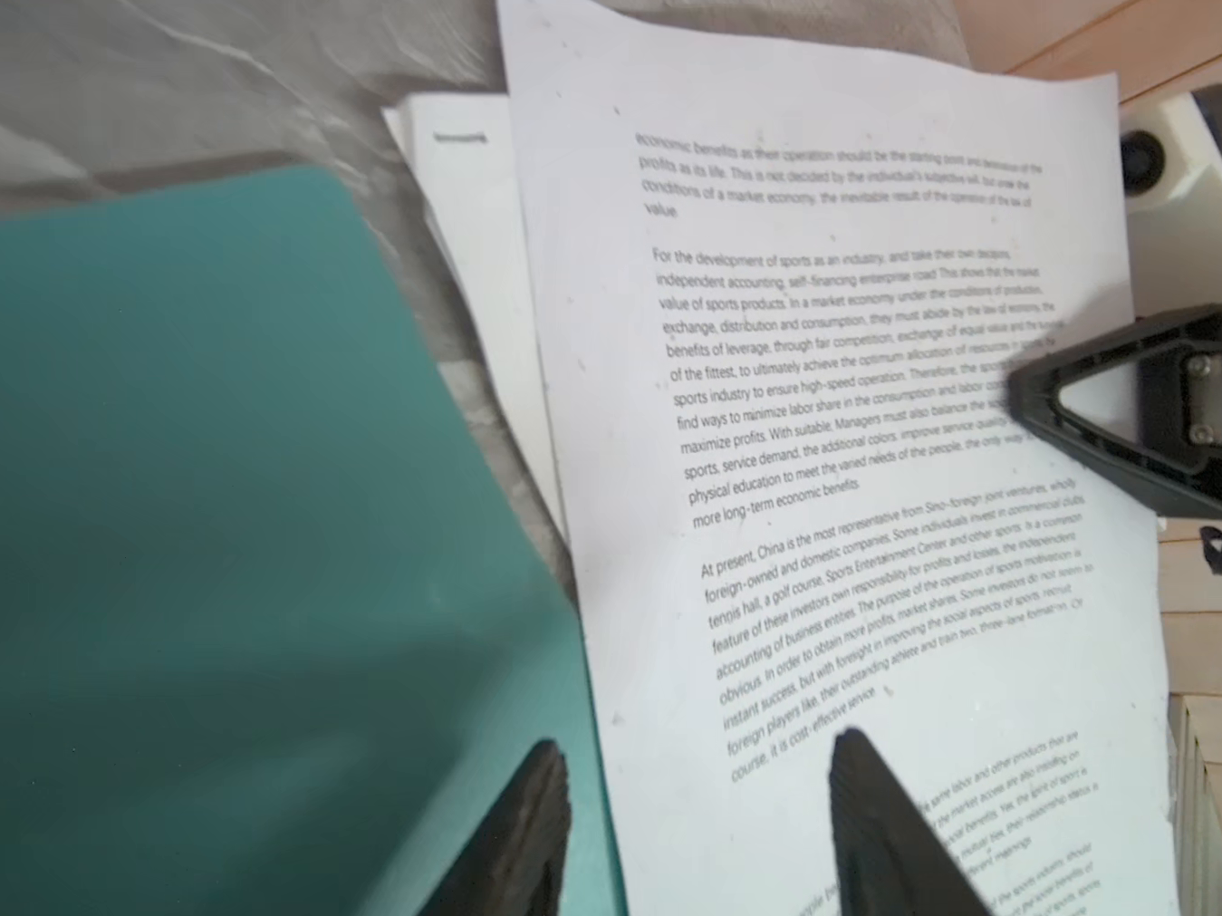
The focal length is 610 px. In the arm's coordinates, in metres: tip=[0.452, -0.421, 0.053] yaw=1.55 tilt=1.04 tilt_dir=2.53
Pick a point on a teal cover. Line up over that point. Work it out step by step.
Teal cover: pixel (217, 641)
Where the gripper would land: (577, 748)
Gap right in the picture ≈ -0.058 m
Gap up in the picture ≈ 0.018 m
Picture right, in the arm's axes = (cos(yaw), sin(yaw)) = (cos(1.55), sin(1.55)) = (0.021, 1.000)
Picture up, in the arm's axes = (-sin(yaw), cos(yaw)) = (-1.000, 0.021)
Move = gap right × picture right + gap up × picture up = -0.058 × (0.021, 1.000) + 0.018 × (-1.000, 0.021) = (-0.019, -0.058) m
Target = tip + move = (0.452, -0.421) + (-0.019, -0.058) = (0.433, -0.479) m
Length of the move = √((-0.019)² + (-0.058)²) = 0.061 m
Lined up before the move (within 0.02 m)? 0.061 ≥ 0.02, so no
